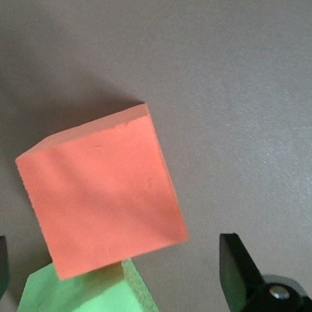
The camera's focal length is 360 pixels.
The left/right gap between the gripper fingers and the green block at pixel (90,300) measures 1.1 cm left.
